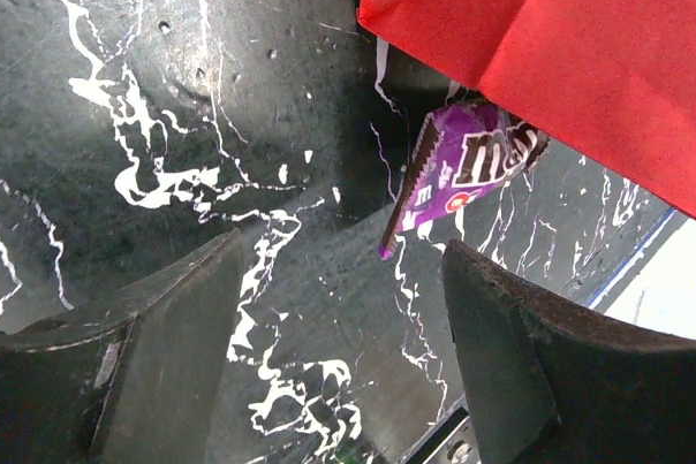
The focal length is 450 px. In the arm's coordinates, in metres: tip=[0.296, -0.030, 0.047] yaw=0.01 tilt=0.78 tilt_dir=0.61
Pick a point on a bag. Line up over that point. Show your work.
Bag: at (581, 17)
Where the gripper would land: (287, 210)
Offset right in the picture ≈ 0.046 m
Offset up in the picture ≈ 0.073 m
Picture right, in the arm's axes = (cos(yaw), sin(yaw)) = (cos(0.01), sin(0.01)) = (1.000, 0.010)
Picture up, in the arm's axes = (-sin(yaw), cos(yaw)) = (-0.010, 1.000)
Move = offset right × picture right + offset up × picture up = 0.046 × (1.000, 0.010) + 0.073 × (-0.010, 1.000) = (0.045, 0.073) m
Goal = tip + move = (0.296, -0.030) + (0.045, 0.073) = (0.341, 0.043) m
Length of the move = √(0.045² + 0.073²) = 0.086 m
Already lined up (within 0.02 m)? 0.086 ≥ 0.02, so no
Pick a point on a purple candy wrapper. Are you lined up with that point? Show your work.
Purple candy wrapper: at (474, 146)
Where the gripper would land: (287, 210)
Offset right in the picture ≈ 0.068 m
Offset up in the picture ≈ 0.019 m
Picture right, in the arm's axes = (cos(yaw), sin(yaw)) = (cos(0.01), sin(0.01)) = (1.000, 0.010)
Picture up, in the arm's axes = (-sin(yaw), cos(yaw)) = (-0.010, 1.000)
Move = offset right × picture right + offset up × picture up = 0.068 × (1.000, 0.010) + 0.019 × (-0.010, 1.000) = (0.068, 0.020) m
Goal = tip + move = (0.296, -0.030) + (0.068, 0.020) = (0.364, -0.010) m
Length of the move = √(0.068² + 0.020²) = 0.071 m
Lined up (within 0.02 m)? 0.071 ≥ 0.02, so no
